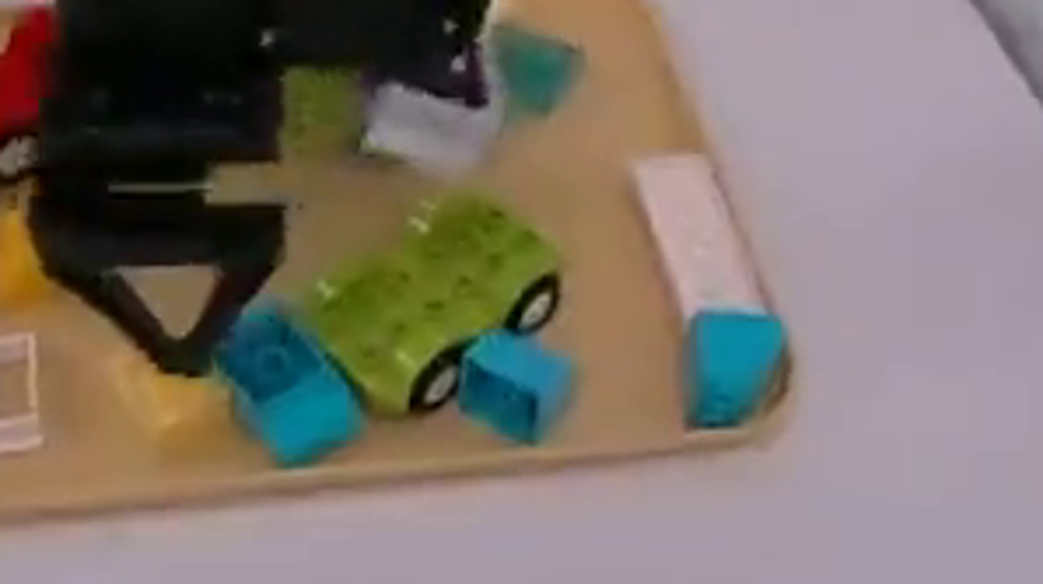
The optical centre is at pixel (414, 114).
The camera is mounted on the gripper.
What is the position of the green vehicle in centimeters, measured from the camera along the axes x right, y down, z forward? [-0.6, 7.1, 48.7]
